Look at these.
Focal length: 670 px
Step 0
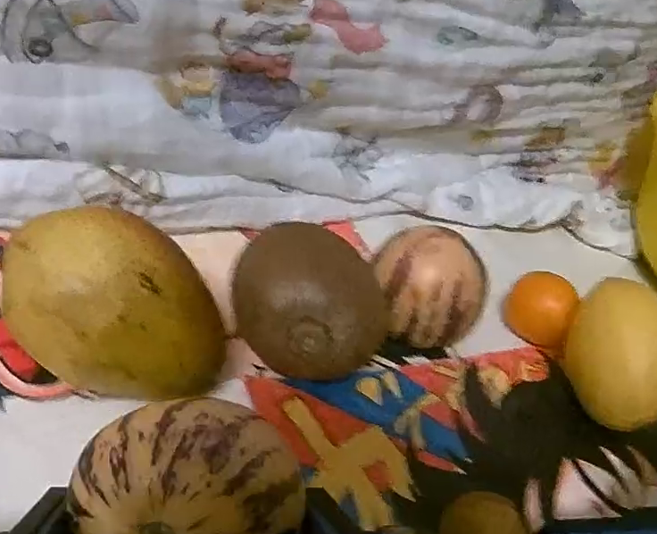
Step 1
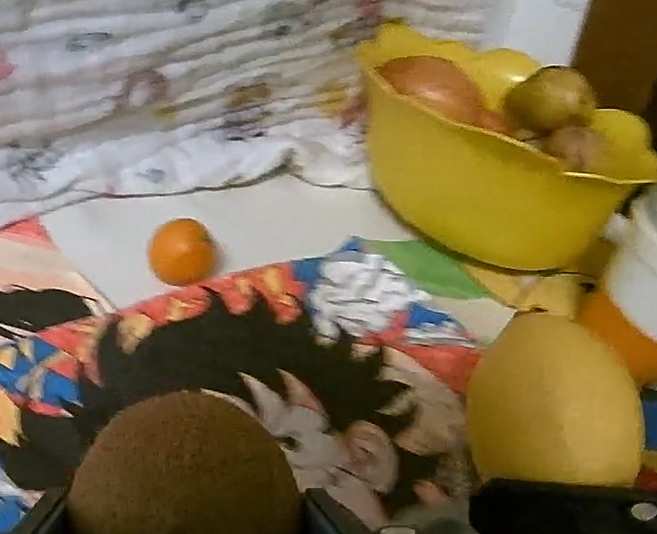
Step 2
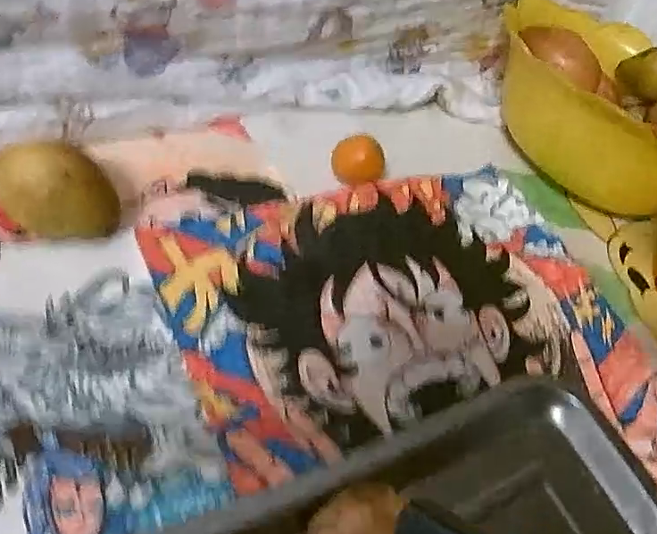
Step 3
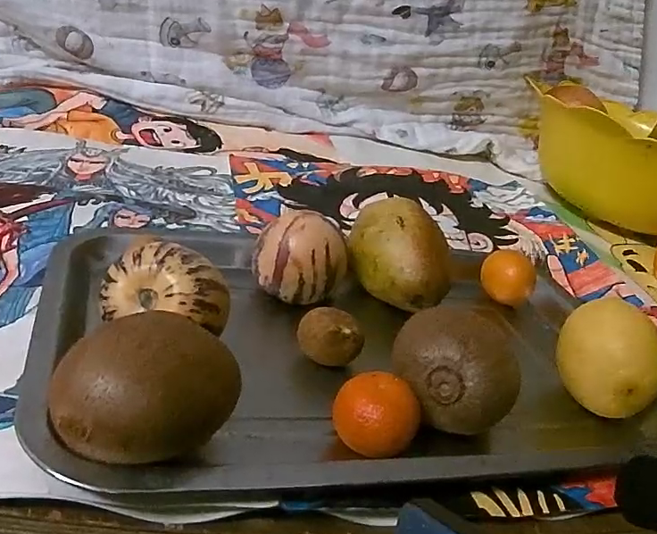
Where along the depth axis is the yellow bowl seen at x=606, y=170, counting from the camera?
roughly 54.3 centimetres

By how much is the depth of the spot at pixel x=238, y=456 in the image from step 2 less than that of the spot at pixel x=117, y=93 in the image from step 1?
6.7 centimetres

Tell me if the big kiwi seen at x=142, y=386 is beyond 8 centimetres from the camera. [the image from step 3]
yes

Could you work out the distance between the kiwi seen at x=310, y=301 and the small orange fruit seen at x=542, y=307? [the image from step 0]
roughly 13.0 centimetres

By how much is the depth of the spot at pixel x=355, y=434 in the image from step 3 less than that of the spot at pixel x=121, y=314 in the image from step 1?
6.5 centimetres

